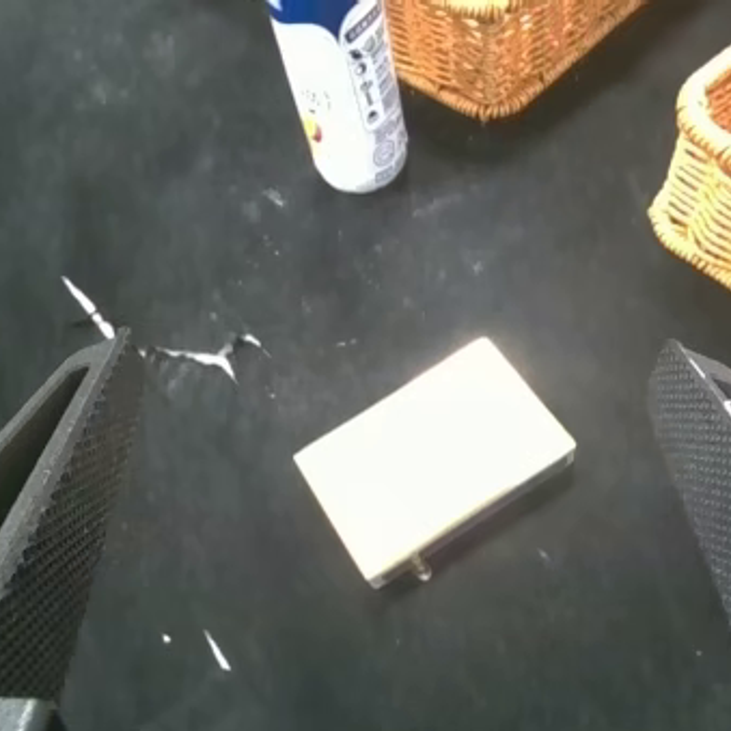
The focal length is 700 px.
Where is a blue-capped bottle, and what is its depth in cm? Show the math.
Location: (343, 119)
Opposite edges: (295, 100), (394, 82)
Span in the image = sqrt((394 - 295)^2 + (100 - 82)^2) = 101 px
True span ≈ 4.7 cm
Depth = focal length * true span / span in the image = 700 * 4.7 / 101 = 32.6 cm
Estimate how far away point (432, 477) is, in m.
0.278
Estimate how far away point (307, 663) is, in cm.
27.3
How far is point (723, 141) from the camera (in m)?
0.260
